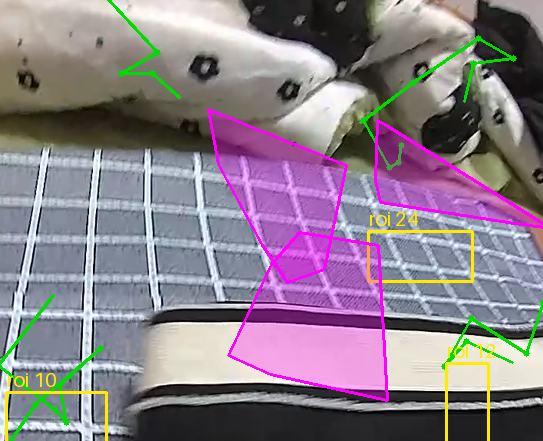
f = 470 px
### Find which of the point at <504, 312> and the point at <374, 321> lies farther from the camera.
the point at <504, 312>

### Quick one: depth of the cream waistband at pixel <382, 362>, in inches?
8.5 inches

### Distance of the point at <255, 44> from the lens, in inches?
17.0 inches

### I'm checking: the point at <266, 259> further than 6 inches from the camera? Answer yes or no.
yes

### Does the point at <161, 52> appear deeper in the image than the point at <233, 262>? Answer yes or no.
yes

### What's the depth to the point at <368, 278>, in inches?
14.7 inches

